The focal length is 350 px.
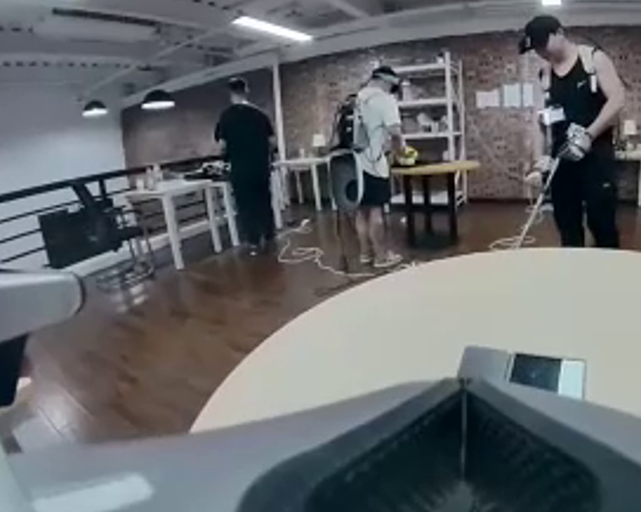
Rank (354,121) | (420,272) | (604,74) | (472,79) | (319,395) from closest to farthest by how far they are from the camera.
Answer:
(319,395) < (420,272) < (604,74) < (354,121) < (472,79)

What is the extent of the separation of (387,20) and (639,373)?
16.771ft

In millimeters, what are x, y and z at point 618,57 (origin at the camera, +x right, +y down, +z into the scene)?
(3372, -2386, 2762)

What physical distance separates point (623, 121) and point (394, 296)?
4.380 m

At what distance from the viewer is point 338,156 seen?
2514mm

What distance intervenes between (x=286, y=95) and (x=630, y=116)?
5226 millimetres

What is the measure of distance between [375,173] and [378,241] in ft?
1.857

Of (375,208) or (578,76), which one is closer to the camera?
(578,76)

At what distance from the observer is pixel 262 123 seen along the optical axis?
3323 millimetres

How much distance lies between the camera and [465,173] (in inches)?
172.71

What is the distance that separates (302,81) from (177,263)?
3531 mm

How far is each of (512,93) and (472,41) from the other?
90.0 centimetres

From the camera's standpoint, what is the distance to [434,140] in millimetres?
4282

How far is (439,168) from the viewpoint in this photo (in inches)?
108.80

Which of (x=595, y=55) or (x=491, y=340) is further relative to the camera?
(x=595, y=55)

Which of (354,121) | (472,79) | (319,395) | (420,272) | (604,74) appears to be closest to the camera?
(319,395)

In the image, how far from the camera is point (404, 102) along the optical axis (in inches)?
158.73

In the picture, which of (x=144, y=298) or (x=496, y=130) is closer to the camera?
(x=144, y=298)

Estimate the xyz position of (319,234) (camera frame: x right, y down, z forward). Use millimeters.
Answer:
(-18, -232, 4074)

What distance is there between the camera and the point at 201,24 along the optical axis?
431.0 centimetres

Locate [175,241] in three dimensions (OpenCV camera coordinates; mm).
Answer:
(-1381, -112, 3572)

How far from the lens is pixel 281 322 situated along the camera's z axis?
2302mm

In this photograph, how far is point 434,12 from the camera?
12.836ft
